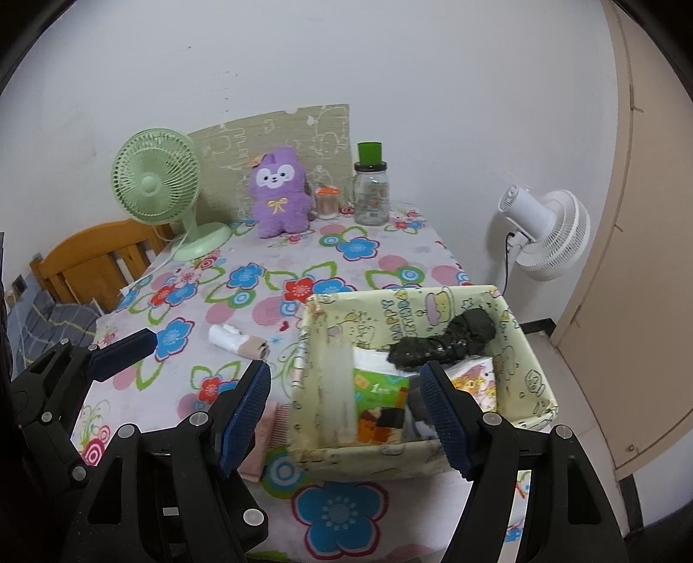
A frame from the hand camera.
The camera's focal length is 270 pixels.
Operator: I want to know how far the surface at [480, 389] is from the camera.
1: 20.4 cm
2: 14.1 cm
Robot: 1
Operator: Can you measure the surface at [538, 175] to the surface at [279, 153]?
1: 80.4 cm
2: 125.1 cm
Robot: 1
Operator: Which is the far one, the surface at [509, 351] or the surface at [176, 273]?
1: the surface at [509, 351]
2: the surface at [176, 273]
Robot: 2
Operator: Which is at less depth: the surface at [330, 249] or the surface at [538, 175]?
1: the surface at [330, 249]
2: the surface at [538, 175]
Robot: 1
